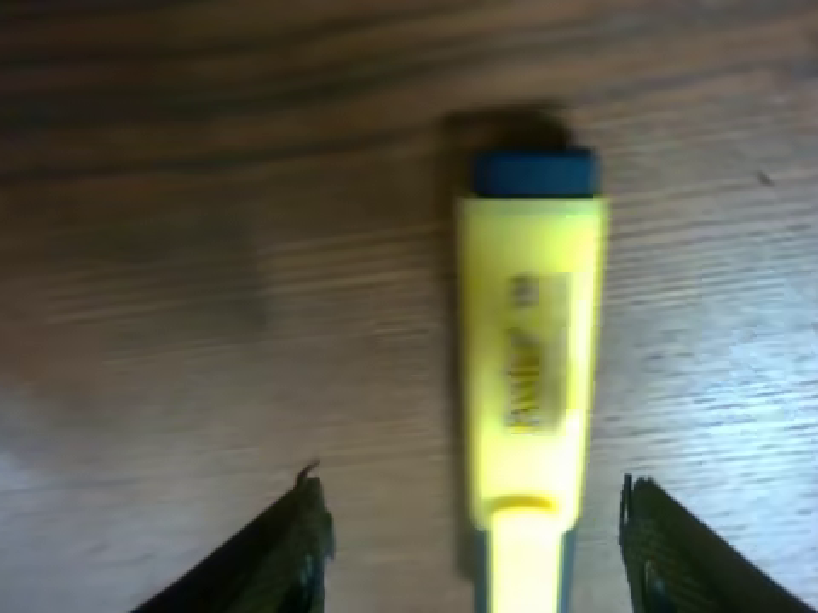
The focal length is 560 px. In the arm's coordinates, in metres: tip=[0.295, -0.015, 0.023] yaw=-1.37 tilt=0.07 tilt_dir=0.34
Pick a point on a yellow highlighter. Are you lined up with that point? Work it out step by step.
Yellow highlighter: at (525, 375)
Going straight down, the gripper lands at: (479, 437)
Offset right in the image ≈ 0.009 m
Offset up in the image ≈ 0.014 m
Image right, in the arm's axes = (cos(yaw), sin(yaw)) = (cos(-1.37), sin(-1.37)) = (0.199, -0.980)
Image up, in the arm's axes = (-sin(yaw), cos(yaw)) = (0.980, 0.199)
Move = offset right × image right + offset up × image up = 0.009 × (0.199, -0.980) + 0.014 × (0.980, 0.199) = (0.016, -0.006) m
Target = tip + move = (0.295, -0.015) + (0.016, -0.006) = (0.311, -0.021) m
Distance to move = √(0.016² + (-0.006)²) = 0.017 m
Lined up (within 0.02 m)? 0.017 < 0.02, so yes
